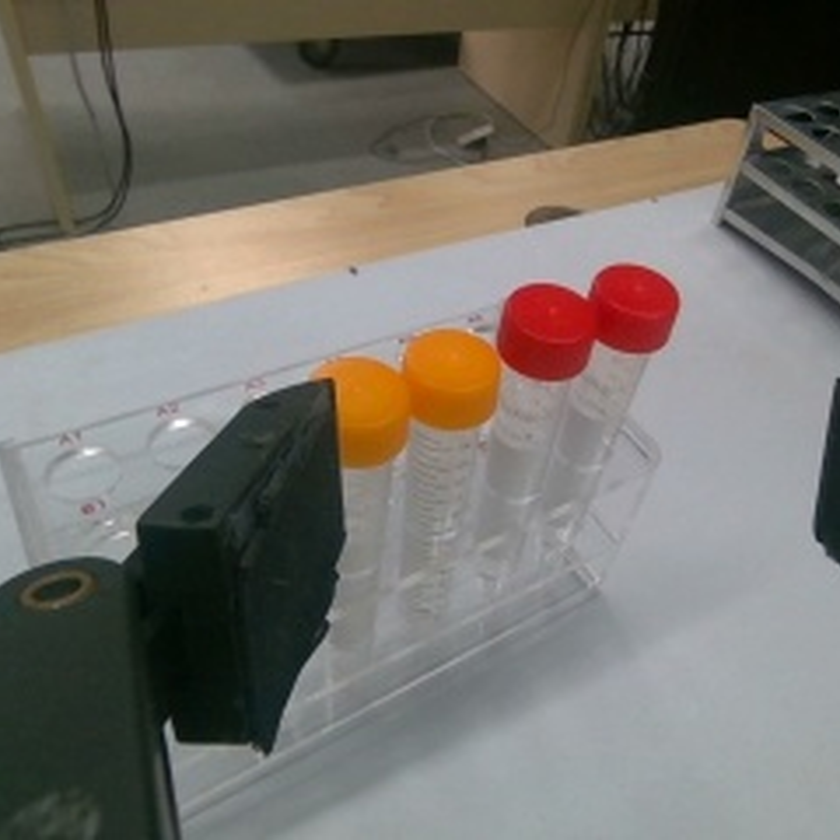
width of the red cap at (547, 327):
0.02 m
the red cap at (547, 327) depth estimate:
0.16 m
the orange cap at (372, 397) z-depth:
0.15 m
